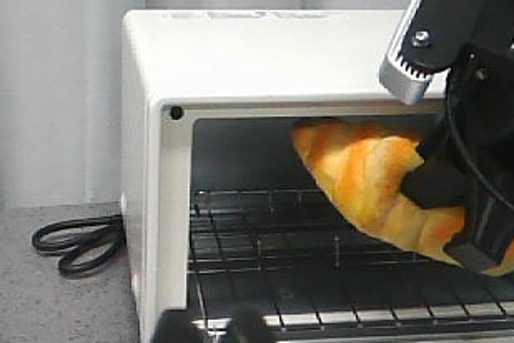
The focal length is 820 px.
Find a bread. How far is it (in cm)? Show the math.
Position in the image: (358, 160)
Edge pixels: (362, 232), (394, 134)
Size in pixels = √((394 − 362)² + (232 − 134)²) = 103 px
Physical size ≈ 5.9 cm
Distance = focal length × physical size ÷ size in pixels = 820 × 5.9 ÷ 103 = 47.0 cm
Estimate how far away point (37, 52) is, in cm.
70.9
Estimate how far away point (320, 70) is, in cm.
49.3
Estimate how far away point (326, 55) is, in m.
0.527
